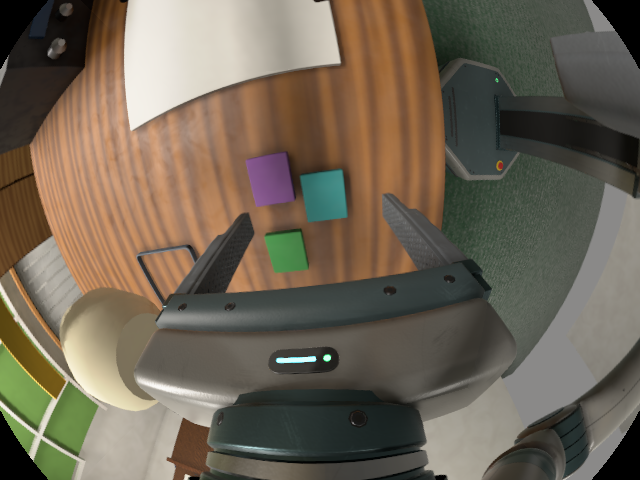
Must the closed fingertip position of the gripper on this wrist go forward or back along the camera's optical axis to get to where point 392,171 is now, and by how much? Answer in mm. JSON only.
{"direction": "forward", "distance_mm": 43}

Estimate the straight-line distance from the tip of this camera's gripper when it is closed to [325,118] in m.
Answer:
0.114

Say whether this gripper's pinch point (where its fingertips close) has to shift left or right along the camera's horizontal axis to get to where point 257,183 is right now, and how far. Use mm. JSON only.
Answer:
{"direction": "left", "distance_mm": 70}

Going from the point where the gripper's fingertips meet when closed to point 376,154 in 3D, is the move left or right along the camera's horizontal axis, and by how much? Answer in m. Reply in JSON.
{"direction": "right", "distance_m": 0.071}

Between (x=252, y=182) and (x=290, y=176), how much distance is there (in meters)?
0.046

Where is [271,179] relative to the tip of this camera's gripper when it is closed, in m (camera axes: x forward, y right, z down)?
(0.036, -0.053, -0.045)

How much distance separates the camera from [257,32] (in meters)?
0.161

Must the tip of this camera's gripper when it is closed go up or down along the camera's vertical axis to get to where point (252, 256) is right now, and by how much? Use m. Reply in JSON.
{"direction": "down", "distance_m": 0.049}

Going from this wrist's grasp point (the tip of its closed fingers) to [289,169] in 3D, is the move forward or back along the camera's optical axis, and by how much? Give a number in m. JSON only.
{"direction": "forward", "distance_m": 0.032}

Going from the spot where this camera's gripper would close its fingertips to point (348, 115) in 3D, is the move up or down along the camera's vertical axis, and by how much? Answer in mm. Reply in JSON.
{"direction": "up", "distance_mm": 117}

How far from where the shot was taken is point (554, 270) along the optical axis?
137.6 cm

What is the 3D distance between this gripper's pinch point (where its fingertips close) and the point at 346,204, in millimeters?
65

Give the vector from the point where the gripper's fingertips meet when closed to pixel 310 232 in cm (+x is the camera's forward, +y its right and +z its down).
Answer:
(8.1, -0.9, 1.5)

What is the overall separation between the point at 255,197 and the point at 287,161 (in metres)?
0.059

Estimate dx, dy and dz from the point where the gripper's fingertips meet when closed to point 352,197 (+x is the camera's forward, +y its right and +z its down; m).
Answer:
(0.059, 0.044, -0.028)

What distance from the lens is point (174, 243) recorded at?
29.5cm

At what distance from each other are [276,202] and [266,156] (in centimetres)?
5.6

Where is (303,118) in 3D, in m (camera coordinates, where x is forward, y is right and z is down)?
(0.221, -0.019, -0.138)

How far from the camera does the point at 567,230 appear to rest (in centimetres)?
115.4

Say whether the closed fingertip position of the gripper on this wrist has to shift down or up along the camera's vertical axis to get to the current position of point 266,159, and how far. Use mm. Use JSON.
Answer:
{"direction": "up", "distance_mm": 66}
